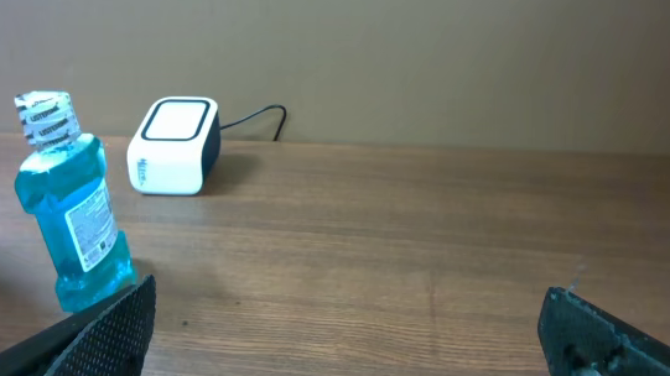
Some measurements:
Q: Under the rule 'ignore the white barcode scanner near (175, 145) unless it is the farther of it and the bottle near (60, 182) from the lens', is the white barcode scanner near (175, 145) ignored?
A: no
Q: If this scene were split into depth-ordered layers for compositing, would the layer for the bottle near (60, 182) sit above the layer for the white barcode scanner near (175, 145)?
A: yes
